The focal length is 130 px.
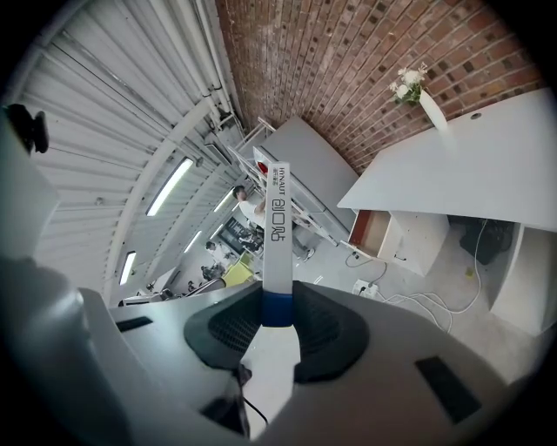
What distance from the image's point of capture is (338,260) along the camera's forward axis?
1.58 m

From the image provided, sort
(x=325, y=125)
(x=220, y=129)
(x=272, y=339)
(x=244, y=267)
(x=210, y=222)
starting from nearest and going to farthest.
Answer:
1. (x=325, y=125)
2. (x=272, y=339)
3. (x=220, y=129)
4. (x=244, y=267)
5. (x=210, y=222)

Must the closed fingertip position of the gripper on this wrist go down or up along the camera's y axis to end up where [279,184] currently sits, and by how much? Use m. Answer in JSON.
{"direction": "up", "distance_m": 0.085}

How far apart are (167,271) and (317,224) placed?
619.1 cm

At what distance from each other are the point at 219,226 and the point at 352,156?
179.85 inches

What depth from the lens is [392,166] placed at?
56.0cm

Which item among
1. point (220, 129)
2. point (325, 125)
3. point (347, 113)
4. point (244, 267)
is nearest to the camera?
point (347, 113)

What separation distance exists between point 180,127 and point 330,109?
205.4cm

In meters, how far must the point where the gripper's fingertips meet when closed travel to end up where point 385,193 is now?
0.64

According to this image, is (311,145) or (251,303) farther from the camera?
(311,145)

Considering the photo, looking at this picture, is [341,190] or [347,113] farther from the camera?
[341,190]

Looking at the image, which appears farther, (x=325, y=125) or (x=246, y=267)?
(x=246, y=267)

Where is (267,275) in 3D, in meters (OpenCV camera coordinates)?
(-0.009, 0.042, 0.094)

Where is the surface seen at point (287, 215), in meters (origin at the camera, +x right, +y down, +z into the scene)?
(0.007, -0.004, 0.107)

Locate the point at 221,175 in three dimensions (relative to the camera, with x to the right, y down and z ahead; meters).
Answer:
(-1.775, -1.375, 3.759)

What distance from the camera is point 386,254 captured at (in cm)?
55.9

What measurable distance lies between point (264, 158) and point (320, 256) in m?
1.65

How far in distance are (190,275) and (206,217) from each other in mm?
2365

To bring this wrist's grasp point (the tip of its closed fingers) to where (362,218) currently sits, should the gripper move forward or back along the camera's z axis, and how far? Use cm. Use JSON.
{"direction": "forward", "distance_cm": 71.2}

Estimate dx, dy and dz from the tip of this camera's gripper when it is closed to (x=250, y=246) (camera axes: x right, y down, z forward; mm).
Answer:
(-1059, 897, 4625)

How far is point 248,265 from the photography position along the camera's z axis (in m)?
2.81

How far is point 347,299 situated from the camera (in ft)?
0.20

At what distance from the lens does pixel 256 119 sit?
1849 millimetres

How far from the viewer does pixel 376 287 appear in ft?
2.83

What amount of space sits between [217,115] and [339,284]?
275.1 cm

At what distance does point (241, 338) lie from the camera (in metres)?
0.07

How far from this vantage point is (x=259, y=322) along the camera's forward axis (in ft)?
0.29
